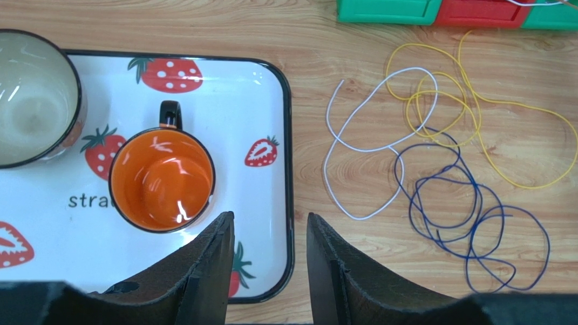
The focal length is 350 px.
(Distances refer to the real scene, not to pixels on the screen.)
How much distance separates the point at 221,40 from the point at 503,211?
15.74 inches

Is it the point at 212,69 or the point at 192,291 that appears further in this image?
the point at 212,69

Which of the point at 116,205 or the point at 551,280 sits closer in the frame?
the point at 116,205

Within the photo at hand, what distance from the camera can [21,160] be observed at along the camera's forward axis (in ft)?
1.029

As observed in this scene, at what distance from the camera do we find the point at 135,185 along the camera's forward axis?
33.4 cm

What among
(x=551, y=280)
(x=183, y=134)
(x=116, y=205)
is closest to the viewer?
(x=116, y=205)

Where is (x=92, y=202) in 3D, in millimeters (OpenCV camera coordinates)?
(-205, 42, 352)

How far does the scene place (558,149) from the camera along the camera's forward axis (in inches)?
18.49

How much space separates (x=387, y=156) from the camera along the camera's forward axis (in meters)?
0.425

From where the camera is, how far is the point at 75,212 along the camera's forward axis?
0.347 m

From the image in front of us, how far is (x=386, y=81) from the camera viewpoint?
0.444m

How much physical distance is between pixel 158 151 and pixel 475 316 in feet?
1.070

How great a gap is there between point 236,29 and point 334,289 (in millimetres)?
399

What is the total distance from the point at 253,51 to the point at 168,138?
0.177 metres

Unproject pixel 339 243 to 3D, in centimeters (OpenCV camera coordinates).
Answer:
(1.6, 2.5, 10.8)

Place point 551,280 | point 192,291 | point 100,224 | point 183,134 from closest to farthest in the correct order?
point 192,291 < point 183,134 < point 100,224 < point 551,280

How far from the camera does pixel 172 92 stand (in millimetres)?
390

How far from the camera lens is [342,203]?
403 millimetres

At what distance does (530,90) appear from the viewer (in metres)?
0.481

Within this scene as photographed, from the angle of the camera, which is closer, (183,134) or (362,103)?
(183,134)

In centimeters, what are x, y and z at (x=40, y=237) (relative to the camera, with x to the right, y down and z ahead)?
(-25.1, 7.5, 33.5)

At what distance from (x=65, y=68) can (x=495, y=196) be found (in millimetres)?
494

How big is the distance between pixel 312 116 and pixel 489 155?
23.0cm
